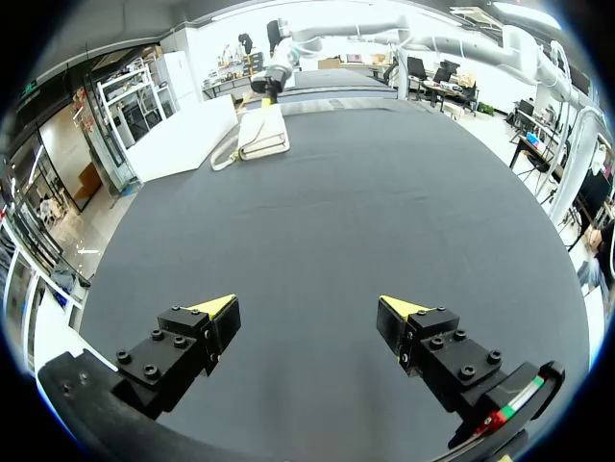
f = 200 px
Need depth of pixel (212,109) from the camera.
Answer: approximately 0.577 m
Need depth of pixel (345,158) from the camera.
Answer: approximately 0.474 m
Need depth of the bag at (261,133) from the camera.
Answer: approximately 0.493 m
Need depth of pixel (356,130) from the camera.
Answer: approximately 0.588 m
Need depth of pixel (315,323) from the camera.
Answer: approximately 0.236 m
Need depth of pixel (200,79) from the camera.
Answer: approximately 3.441 m
